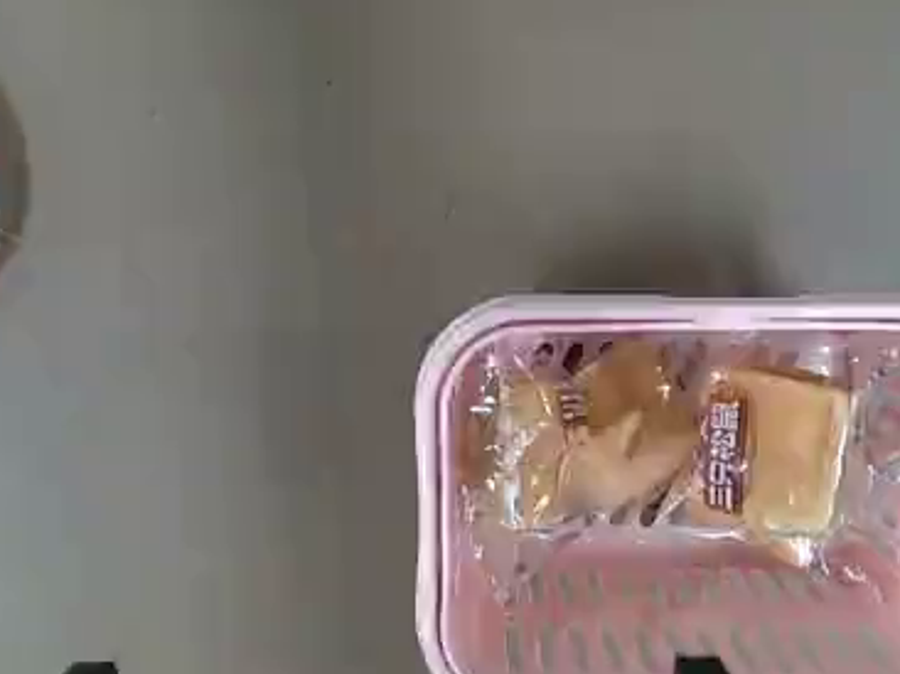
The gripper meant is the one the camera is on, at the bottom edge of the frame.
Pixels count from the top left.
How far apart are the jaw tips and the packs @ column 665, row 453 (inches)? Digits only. 15.1
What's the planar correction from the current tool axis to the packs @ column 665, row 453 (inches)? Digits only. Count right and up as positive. [4.7, -2.1]
